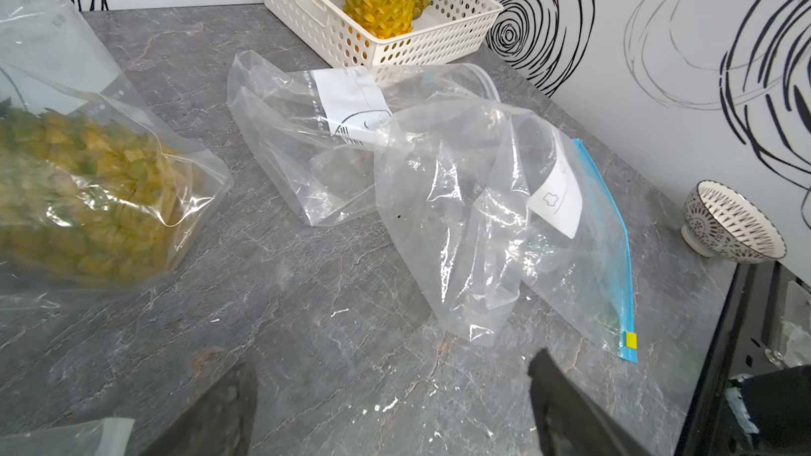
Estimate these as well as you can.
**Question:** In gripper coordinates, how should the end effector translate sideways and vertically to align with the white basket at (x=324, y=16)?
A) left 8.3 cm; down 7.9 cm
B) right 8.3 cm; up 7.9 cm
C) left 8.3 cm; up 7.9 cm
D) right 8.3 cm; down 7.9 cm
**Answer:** C) left 8.3 cm; up 7.9 cm

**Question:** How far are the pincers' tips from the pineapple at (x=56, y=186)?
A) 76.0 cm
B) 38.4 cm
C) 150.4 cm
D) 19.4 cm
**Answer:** D) 19.4 cm

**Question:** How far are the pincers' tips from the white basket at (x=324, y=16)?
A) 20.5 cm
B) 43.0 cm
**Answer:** B) 43.0 cm

